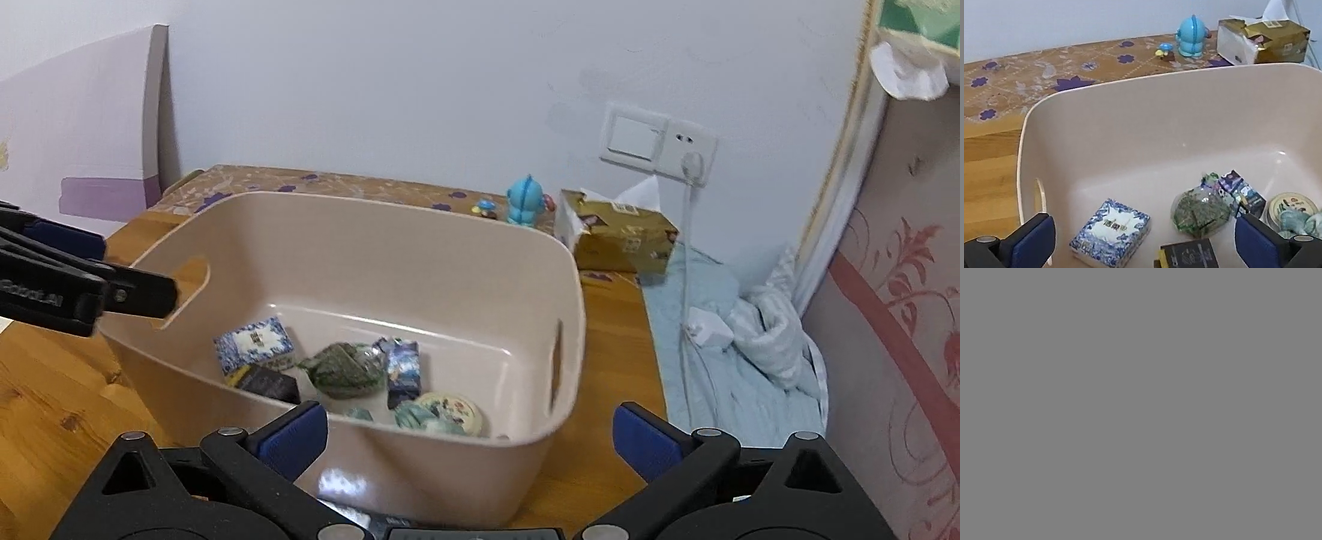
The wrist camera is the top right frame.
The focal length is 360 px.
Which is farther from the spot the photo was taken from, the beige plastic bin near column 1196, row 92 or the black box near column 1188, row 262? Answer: beige plastic bin
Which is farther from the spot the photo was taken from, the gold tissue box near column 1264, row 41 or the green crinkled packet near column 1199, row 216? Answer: gold tissue box
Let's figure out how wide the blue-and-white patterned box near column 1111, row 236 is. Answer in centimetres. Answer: 5.0
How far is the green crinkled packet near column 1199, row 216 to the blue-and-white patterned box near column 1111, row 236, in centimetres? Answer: 8.0
